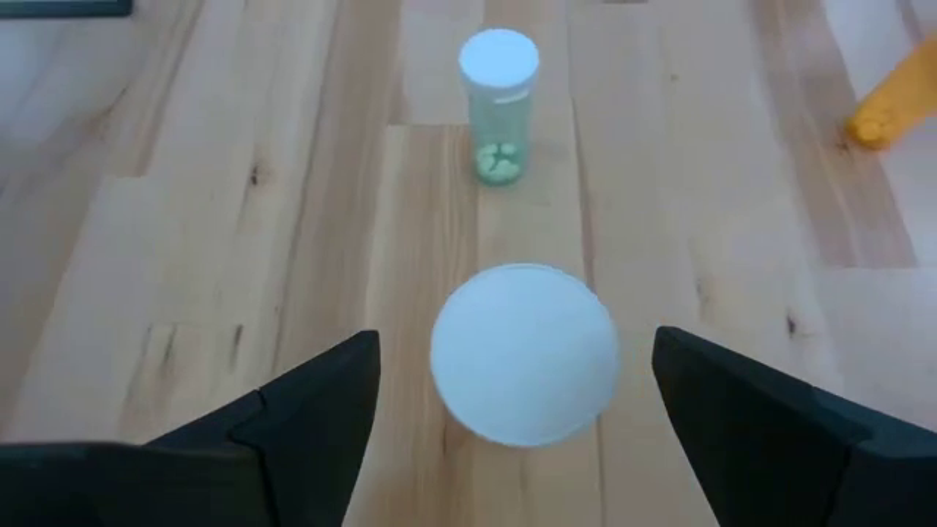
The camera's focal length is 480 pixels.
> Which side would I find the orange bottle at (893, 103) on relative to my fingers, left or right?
I'd say right.
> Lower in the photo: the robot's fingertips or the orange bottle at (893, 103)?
In the photo, the robot's fingertips appear lower than the orange bottle at (893, 103).
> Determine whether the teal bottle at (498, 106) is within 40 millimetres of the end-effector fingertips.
No
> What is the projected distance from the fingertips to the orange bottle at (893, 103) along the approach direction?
I'd say 112 millimetres.
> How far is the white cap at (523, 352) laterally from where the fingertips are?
About 2 millimetres right.
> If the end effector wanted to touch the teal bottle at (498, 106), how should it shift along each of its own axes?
The TCP reaches the teal bottle at (498, 106) after a tool-frame translation of 2 millimetres left, 52 millimetres up and 76 millimetres forward.
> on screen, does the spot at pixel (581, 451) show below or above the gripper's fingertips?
In the camera image, the spot at pixel (581, 451) is below the gripper's fingertips.
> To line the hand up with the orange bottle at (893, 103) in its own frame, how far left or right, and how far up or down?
It's 165 millimetres right and 53 millimetres up in the gripper's frame.
